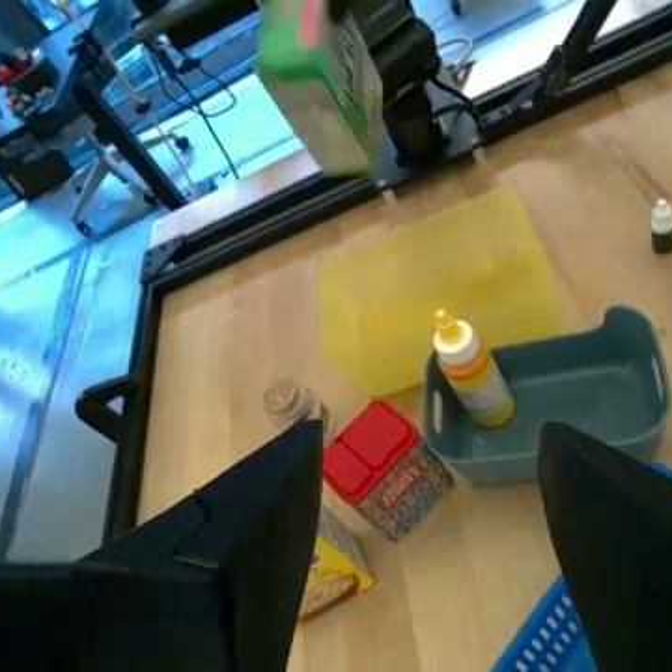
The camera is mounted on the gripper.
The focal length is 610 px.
Would you need to add to the bright blue slotted basket seen at (x=544, y=643)'s x-coordinate to reach the centre's x?
No.
Is a rightward sweep from the image centre the one that risks meeting the bright blue slotted basket seen at (x=544, y=643)?
Yes.
